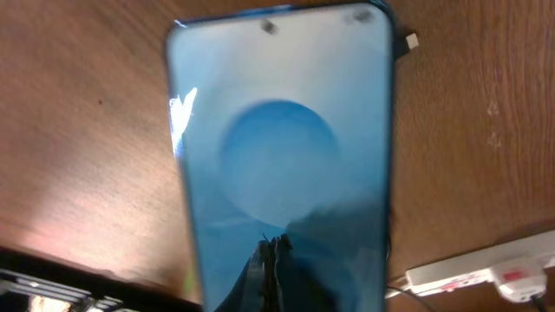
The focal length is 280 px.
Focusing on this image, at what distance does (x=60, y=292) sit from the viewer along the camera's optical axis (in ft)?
1.230

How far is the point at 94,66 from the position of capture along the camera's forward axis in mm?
172

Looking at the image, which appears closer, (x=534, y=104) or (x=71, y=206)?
(x=534, y=104)

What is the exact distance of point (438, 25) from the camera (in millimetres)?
165

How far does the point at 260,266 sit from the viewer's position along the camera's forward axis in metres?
0.073

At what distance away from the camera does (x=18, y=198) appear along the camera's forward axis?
0.844 feet

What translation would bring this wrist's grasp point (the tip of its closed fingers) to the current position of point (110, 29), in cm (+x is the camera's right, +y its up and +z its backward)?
(-9.4, 10.6, -6.2)

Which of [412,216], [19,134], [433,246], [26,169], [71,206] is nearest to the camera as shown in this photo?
[19,134]

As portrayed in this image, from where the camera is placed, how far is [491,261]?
36.8 centimetres

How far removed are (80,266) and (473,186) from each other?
0.471m

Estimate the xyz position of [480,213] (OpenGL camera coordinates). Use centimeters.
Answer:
(23.0, -6.5, -31.7)

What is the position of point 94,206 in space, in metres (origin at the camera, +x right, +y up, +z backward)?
(-0.178, -0.048, -0.271)

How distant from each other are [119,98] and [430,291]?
478mm

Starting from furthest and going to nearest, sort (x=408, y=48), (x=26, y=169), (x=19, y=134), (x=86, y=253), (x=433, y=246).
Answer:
(x=433, y=246), (x=86, y=253), (x=26, y=169), (x=19, y=134), (x=408, y=48)

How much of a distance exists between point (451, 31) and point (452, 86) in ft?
0.136

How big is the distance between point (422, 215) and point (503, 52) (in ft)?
0.616

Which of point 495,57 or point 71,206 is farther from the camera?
point 71,206

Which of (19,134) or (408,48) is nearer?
(408,48)

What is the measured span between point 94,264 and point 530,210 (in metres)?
0.528

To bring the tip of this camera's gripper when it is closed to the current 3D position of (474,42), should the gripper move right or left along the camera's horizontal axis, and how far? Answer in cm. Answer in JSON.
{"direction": "right", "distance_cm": 12.4}

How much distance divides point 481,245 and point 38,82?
498mm

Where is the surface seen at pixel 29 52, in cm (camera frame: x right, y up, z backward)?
(-14.7, 6.1, -16.4)

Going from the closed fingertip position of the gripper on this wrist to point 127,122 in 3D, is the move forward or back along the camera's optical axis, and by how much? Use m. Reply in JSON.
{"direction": "forward", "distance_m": 0.108}

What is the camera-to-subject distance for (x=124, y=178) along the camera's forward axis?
0.245 meters

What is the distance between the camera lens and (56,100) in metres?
0.187

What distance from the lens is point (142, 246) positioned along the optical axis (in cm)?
32.8

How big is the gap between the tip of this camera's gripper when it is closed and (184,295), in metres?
0.425
